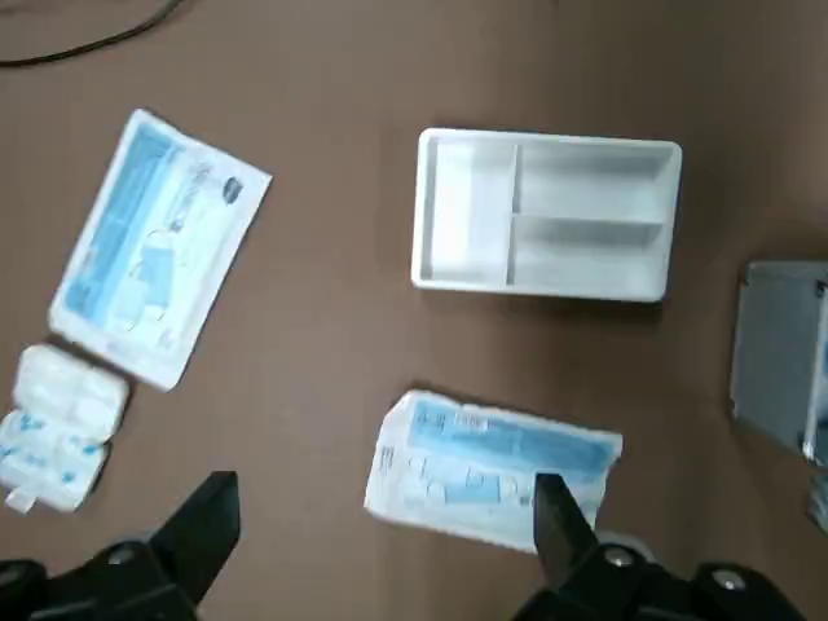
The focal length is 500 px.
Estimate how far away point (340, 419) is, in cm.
52.7
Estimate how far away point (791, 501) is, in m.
0.517
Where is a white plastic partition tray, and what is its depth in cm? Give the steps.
Location: (536, 214)
Endpoints: (415, 207), (673, 222)
Apparent span = sqrt((673 - 415)**2 + (222 - 207)**2) = 258 px
Real span ~ 23.9 cm
Depth = focal length * real span / apparent span = 500 * 23.9 / 258 = 46.3 cm
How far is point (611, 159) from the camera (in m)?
0.480
